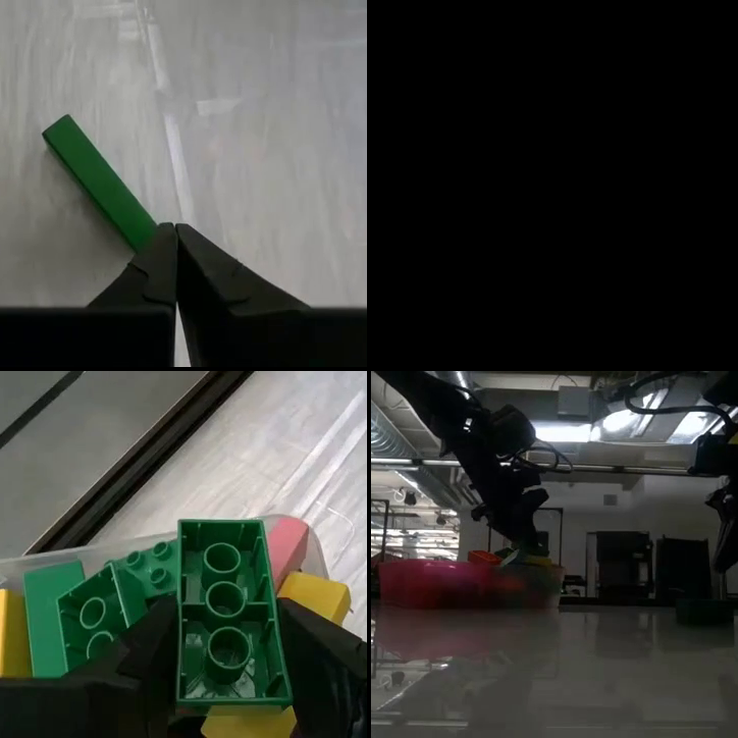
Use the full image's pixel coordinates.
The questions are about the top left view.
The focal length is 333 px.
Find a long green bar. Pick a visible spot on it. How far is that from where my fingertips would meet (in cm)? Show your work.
Where the fingertips would meet: pixel (168, 240), depth ≈ 10.9 cm
Long green bar: pixel (97, 184), depth ≈ 14.7 cm
Forward = object depth - fingertip depth = 14.7 - 10.9 = 3.8 cm
Right of the fingertips ≈ -2.8 cm
Down from the fingertips ≈ -1.9 cm
Straight-line distance = sqrt(forward^2 + right^2 + down^2) = sqrt(3.8^2 + (-2.8)^2 + (-1.9)^2) = 5.1 cm
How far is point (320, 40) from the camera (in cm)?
19.4
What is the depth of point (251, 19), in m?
0.189
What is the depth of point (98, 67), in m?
0.172
